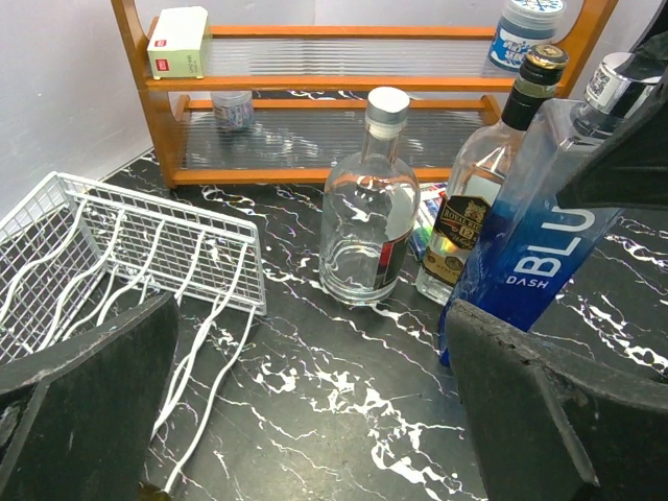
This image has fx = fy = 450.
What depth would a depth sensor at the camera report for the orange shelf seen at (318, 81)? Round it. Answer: Close to 20 inches.
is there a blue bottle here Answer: yep
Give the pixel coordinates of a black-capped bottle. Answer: (485, 188)
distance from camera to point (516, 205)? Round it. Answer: The depth is 13 inches.
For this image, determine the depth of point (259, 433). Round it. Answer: Depth: 16 inches.
